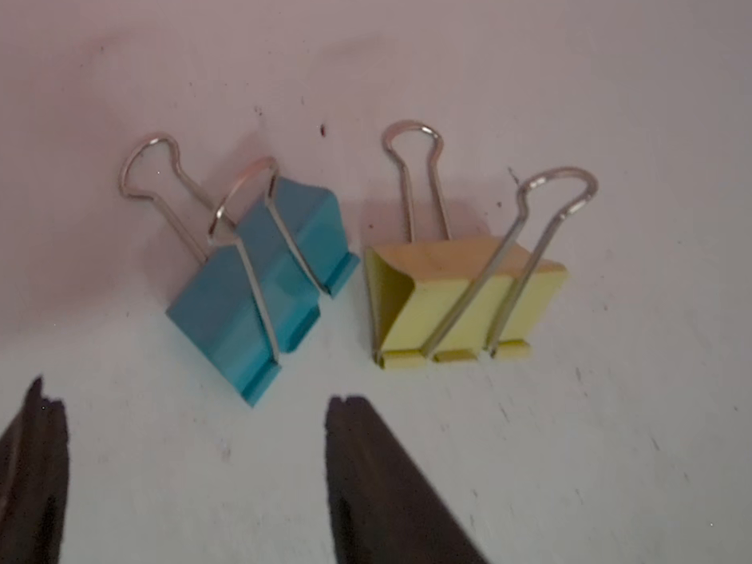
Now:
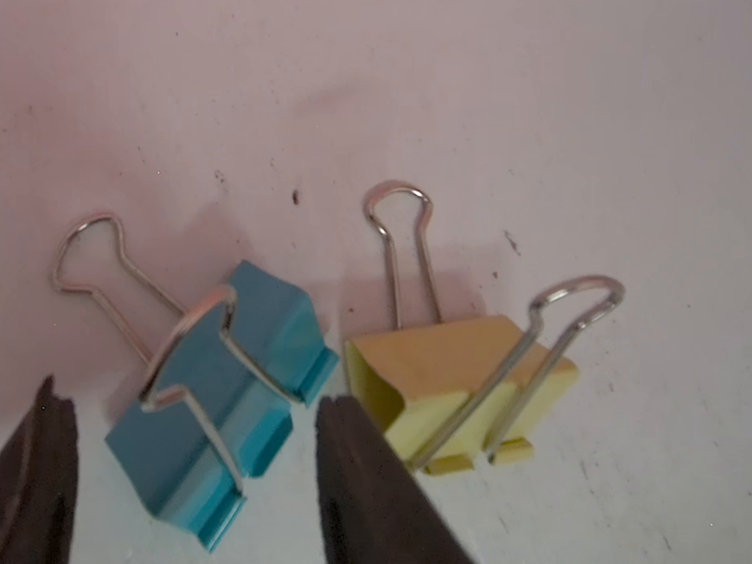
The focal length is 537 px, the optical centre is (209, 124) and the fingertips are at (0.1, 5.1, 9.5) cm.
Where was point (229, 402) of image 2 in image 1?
[271, 259]
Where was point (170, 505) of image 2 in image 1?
[221, 352]
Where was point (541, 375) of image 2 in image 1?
[531, 266]
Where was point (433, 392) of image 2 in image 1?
[439, 278]
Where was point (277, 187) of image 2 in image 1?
[307, 121]
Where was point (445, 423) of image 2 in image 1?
[450, 311]
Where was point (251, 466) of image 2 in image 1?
[285, 343]
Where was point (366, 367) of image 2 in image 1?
[382, 264]
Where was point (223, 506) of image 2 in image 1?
[263, 371]
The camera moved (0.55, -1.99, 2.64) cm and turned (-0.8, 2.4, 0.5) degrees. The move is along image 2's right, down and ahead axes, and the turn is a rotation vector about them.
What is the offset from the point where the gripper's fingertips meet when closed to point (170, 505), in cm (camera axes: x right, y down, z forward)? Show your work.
In image 1: (221, 352)
Lens distortion: small
Corrected for the turn = (221, 352) rotated by (0.8, -2.4, -0.5) degrees = (200, 343)
Shift in y = 343 - 505 = -162 px
Pixels from centre = 343 - 124 = 219 px
Depth = (focal length · move down - pixels from centre · move ahead) / shift = (537 · (-1.99) - 219 · 2.64) / (-162) = (-1068.63 - 578.16) / (-162) = -1646.79 / (-162) = 10.2 cm
Right of the camera ≈ -0.7 cm
Down from the camera ≈ 6.8 cm
From the fingertips = (right, down, depth) - fingertips = (-0.7, 6.8, 10.2) - (0.1, 5.1, 9.5) = (-0.8, 1.7, 0.7) cm
If I closed now, would that point be between the fingertips? no
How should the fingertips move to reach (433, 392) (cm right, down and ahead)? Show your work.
In image 1: (439, 278)
Lens distortion: small
Corrected for the turn = (439, 278) rotated by (0.8, -2.4, -0.5) degrees = (413, 266)
Shift in y = 266 - 392 = -126 px
Pixels from centre = 266 - 124 = 142 px
Depth = (focal length · move down - pixels from centre · move ahead) / shift = (537 · (-1.99) - 142 · 2.64) / (-126) = (-1068.63 - 374.88) / (-126) = -1443.51 / (-126) = 11.5 cm
Right of the camera ≈ 4.8 cm
Down from the camera ≈ 5.3 cm
From the fingertips = (right, down, depth) - fingertips = (4.8, 5.3, 11.5) - (0.1, 5.1, 9.5) = (4.7, 0.2, 2.0) cm
If I closed now, would that point be between the fingertips? no
